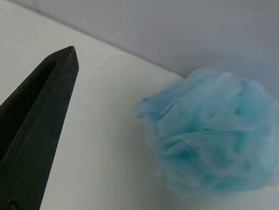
1. Please determine how far apart the point at column 155, row 196 and the pouf seen at column 216, row 130 are.
116mm.
2. Which of the two, the point at column 155, row 196 or the point at column 38, row 190, is further from the camera?
The point at column 155, row 196.
3. ok so the point at column 118, row 46 and the pouf seen at column 216, row 130, which one is further away from the camera in this shot
The point at column 118, row 46.
4. Depth reading at the point at column 137, row 27?
440mm.
5. What's the camera depth reading for the point at column 165, row 27?
408mm.
6. what's the real distance the point at column 218, row 110 to the point at column 38, row 190
270mm.
7. Depth reading at the point at column 57, row 193?
426mm.
8. depth of the point at column 218, row 110
349mm.
